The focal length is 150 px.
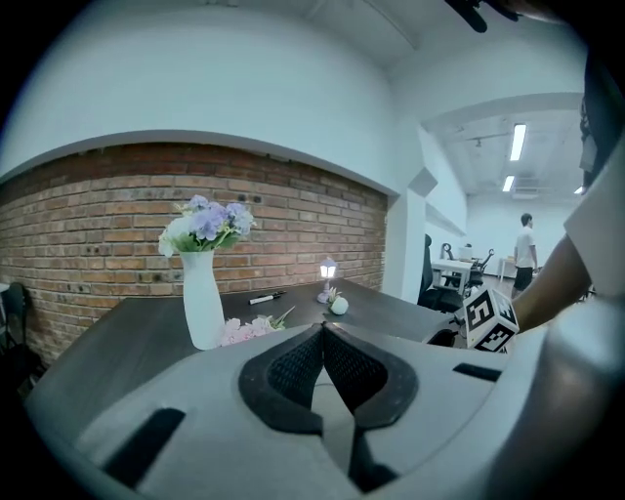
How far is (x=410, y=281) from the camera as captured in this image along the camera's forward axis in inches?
45.46

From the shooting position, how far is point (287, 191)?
0.726 m

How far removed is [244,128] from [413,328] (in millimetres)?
949

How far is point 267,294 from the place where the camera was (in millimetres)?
630

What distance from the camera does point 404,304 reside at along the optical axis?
56.1cm

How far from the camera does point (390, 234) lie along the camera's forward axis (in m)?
1.185

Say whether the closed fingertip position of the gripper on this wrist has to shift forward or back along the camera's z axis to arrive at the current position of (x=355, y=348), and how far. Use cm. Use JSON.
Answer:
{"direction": "back", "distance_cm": 3.9}

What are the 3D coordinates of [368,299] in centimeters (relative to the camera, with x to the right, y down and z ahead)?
(23.8, 22.2, 63.0)

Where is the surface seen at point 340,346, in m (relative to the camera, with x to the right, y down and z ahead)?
(0.015, 0.060, 0.082)

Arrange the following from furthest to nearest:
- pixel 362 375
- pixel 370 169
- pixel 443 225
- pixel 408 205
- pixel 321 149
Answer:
1. pixel 443 225
2. pixel 408 205
3. pixel 370 169
4. pixel 321 149
5. pixel 362 375

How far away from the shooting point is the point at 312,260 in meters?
0.839

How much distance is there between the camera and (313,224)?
825 mm

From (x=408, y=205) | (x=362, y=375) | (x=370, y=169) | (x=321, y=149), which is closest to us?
(x=362, y=375)

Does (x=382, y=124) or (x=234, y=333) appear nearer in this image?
(x=234, y=333)

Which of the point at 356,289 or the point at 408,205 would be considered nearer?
the point at 356,289

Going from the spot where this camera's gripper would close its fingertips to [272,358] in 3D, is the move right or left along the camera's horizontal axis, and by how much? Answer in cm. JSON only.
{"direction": "left", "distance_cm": 2.9}

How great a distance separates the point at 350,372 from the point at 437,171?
1694 millimetres

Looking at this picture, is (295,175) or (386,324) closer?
(386,324)

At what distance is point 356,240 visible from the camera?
1018 millimetres

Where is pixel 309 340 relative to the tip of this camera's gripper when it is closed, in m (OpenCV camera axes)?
(-0.012, 0.004, -0.025)

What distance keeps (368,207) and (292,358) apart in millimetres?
1139

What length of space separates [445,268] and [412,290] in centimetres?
110.8

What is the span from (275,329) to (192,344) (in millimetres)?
229

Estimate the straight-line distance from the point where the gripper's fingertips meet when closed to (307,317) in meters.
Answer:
0.401

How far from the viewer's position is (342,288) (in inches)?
30.19

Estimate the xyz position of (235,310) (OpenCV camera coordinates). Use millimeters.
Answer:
(-292, 217, 477)

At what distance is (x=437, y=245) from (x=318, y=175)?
2.616m
